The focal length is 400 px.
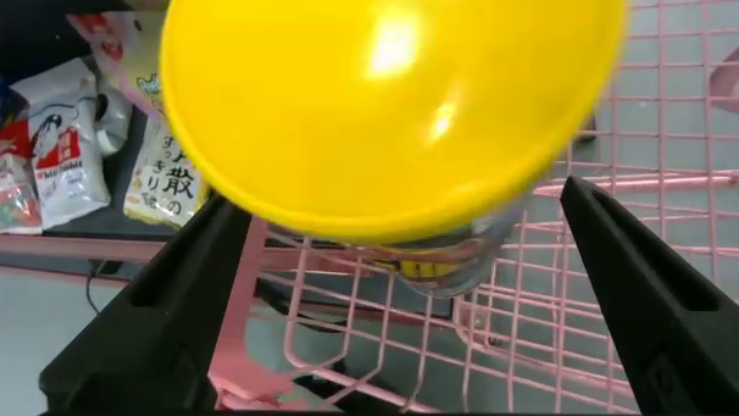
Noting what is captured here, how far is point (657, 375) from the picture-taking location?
0.080 m

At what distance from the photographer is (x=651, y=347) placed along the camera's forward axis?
82 millimetres

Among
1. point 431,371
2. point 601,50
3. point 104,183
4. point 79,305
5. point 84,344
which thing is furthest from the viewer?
point 79,305

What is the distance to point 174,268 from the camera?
0.289 feet

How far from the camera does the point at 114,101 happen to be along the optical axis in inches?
22.14

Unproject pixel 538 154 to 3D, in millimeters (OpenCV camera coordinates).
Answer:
(20, -6, 48)

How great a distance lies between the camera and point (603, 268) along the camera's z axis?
0.330 feet

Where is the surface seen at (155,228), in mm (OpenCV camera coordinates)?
(-262, 26, 489)

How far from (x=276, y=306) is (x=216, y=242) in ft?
2.731

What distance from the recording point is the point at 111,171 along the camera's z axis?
0.555m

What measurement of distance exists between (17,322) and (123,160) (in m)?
1.008

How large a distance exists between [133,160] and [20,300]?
40.35 inches

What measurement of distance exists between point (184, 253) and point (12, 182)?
2.279ft

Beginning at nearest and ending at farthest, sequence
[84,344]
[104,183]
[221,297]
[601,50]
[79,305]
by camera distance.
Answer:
[601,50] → [84,344] → [221,297] → [104,183] → [79,305]

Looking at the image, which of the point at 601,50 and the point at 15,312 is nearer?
the point at 601,50

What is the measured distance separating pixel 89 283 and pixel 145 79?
1016mm

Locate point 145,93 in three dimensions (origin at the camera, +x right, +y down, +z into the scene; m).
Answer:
(-0.185, -0.095, 0.330)

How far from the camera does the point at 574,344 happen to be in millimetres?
667

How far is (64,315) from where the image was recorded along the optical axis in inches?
44.16

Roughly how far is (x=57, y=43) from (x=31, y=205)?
251 mm

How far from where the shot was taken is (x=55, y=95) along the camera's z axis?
574 millimetres

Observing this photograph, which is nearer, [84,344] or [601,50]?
[601,50]

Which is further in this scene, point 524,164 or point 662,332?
point 662,332
